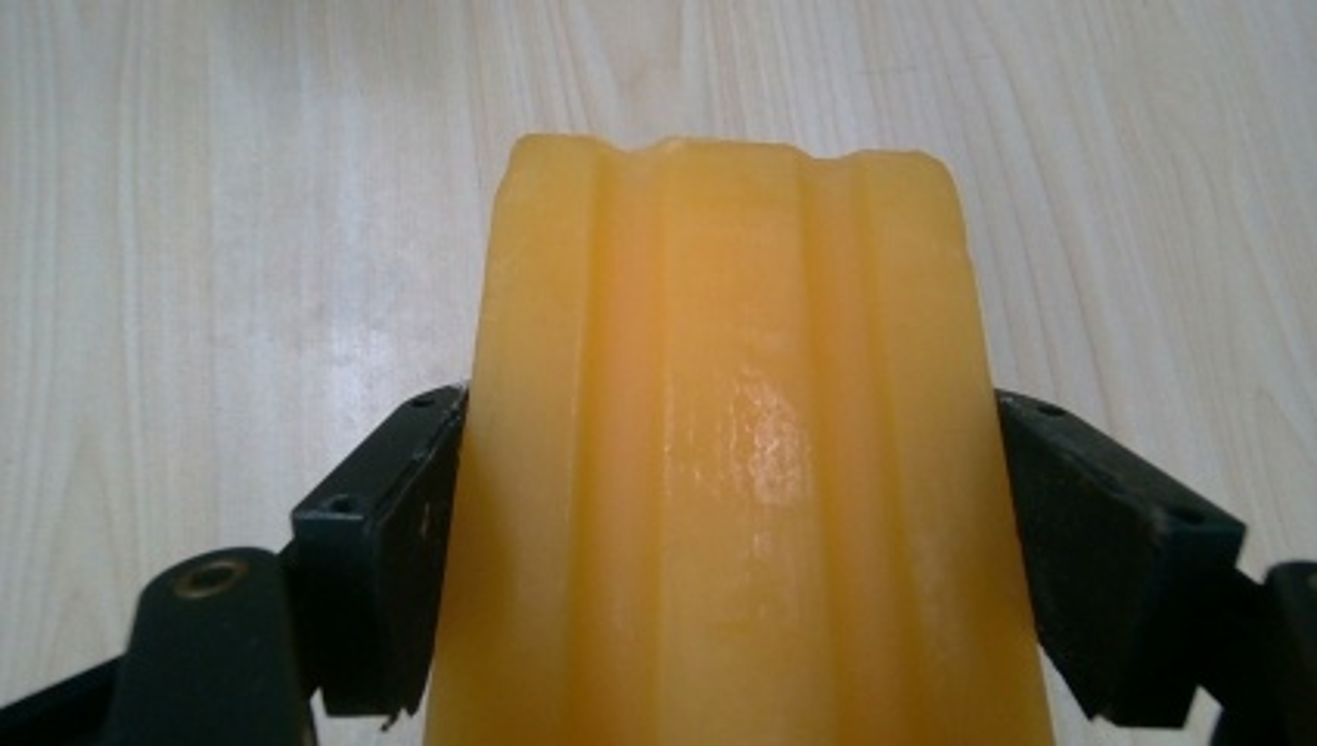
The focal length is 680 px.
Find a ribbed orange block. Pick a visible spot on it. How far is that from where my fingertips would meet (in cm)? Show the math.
Where the fingertips would meet: at (710, 412), depth ≈ 11.2 cm
Ribbed orange block: at (737, 576), depth ≈ 7.4 cm
Ahead = object depth - fingertip depth = 7.4 - 11.2 = -3.8 cm
Right of the fingertips ≈ 0.0 cm
Down from the fingertips ≈ 1.6 cm
Straight-line distance = √(ahead² + right² + down²) = √((-3.8)² + 0.0² + 1.6²) = 4.1 cm
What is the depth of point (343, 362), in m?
0.202
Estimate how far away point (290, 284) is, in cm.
20.6
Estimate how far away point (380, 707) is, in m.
0.068
